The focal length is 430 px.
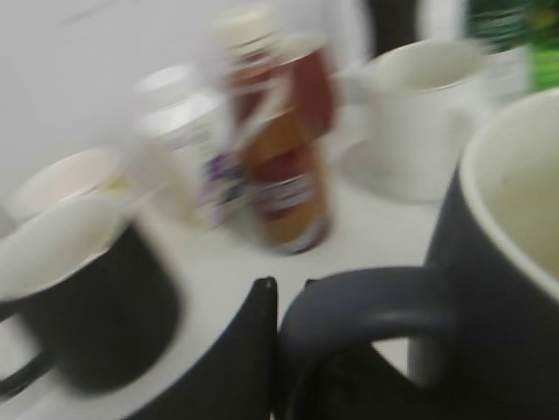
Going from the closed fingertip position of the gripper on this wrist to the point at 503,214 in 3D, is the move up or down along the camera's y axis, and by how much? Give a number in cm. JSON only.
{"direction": "up", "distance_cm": 3.1}

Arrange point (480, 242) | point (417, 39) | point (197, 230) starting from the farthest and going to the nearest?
point (417, 39) → point (197, 230) → point (480, 242)

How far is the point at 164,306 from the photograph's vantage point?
0.263 meters

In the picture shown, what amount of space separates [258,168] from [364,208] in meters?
0.101

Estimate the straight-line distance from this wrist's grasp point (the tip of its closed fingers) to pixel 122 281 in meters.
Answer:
0.146

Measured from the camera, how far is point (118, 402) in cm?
25.0

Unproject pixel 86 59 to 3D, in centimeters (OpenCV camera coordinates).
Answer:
(-16.3, -11.4, 36.4)

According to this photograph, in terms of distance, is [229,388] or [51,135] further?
[51,135]

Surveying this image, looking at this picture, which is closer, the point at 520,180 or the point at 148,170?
the point at 520,180

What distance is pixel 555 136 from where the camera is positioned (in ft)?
0.331

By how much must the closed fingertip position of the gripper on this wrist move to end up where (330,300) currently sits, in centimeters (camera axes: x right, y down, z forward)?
(0.7, -1.5, -3.6)

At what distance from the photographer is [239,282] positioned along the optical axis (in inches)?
11.79

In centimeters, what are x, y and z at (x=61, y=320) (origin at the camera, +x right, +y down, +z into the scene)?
(-11.3, 6.5, 22.4)

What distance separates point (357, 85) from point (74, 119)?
29.8cm

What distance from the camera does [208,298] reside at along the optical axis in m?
0.295

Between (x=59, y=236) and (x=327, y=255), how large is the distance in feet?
0.576

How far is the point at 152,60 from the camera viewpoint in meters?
0.401

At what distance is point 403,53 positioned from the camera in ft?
1.058

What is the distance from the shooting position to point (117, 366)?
247 millimetres

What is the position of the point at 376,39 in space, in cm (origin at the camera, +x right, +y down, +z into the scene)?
(9.1, -14.5, 40.4)

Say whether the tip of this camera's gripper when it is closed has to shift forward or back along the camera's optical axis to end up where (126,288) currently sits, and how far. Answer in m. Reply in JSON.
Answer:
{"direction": "forward", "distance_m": 0.118}

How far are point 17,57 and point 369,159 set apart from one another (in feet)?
0.955

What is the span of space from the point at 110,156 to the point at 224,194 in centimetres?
9.1

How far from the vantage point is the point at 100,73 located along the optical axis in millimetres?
375

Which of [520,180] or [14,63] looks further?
[14,63]

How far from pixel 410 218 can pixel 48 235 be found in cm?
23.9

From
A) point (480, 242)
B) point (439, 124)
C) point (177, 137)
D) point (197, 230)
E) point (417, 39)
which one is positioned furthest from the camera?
point (417, 39)
